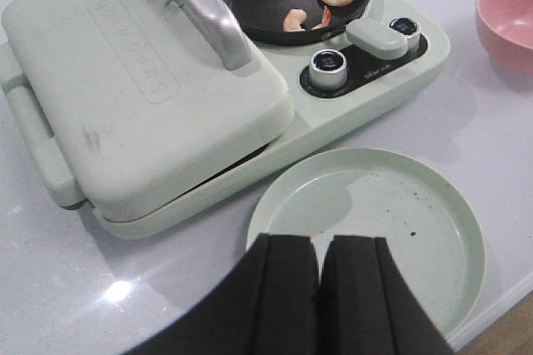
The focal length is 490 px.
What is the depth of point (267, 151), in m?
0.392
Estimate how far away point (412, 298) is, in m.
0.092
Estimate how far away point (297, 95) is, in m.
0.429
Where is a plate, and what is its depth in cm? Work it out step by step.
Location: (372, 192)
Edges: (278, 178), (483, 272)
Size in pixels = √((483 − 278)² + (272 − 178)²) = 226 px
Actual size ≈ 18.0 cm
Depth = focal length × actual size / size in pixels = 490 × 18.0 / 226 = 39.0 cm
